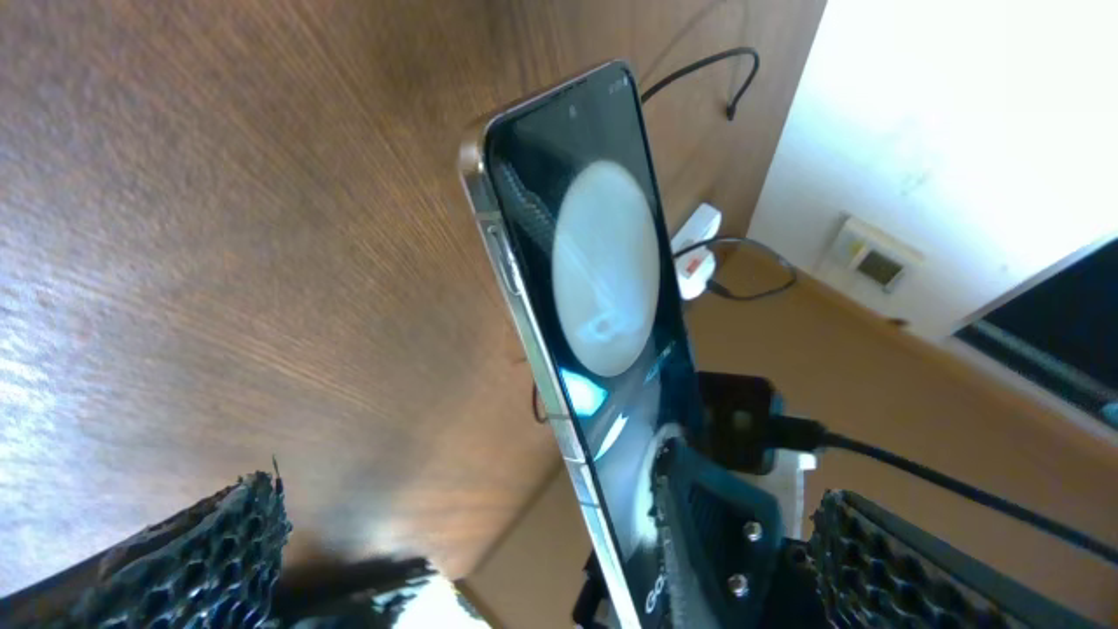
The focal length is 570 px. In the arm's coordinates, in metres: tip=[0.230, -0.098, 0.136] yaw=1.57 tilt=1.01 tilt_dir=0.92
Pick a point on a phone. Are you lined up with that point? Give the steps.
Phone: pixel (552, 158)
Where the gripper would land if lowered vertically: (99, 130)
Error right in the picture ≈ 0.059 m
Error up in the picture ≈ 0.010 m, after correcting for the viewing angle (in raw pixels, the point is below the landing spot)
Picture right, in the arm's axes = (cos(yaw), sin(yaw)) = (cos(1.57), sin(1.57)) = (0.001, 1.000)
Picture up, in the arm's axes = (-sin(yaw), cos(yaw)) = (-1.000, 0.001)
Move = error right × picture right + error up × picture up = 0.059 × (0.001, 1.000) + 0.010 × (-1.000, 0.001) = (-0.010, 0.059) m
Target = tip + move = (0.230, -0.098) + (-0.010, 0.059) = (0.220, -0.039) m
Distance to move = √((-0.010)² + 0.059²) = 0.060 m
Lined up (within 0.02 m)? 0.060 ≥ 0.02, so no
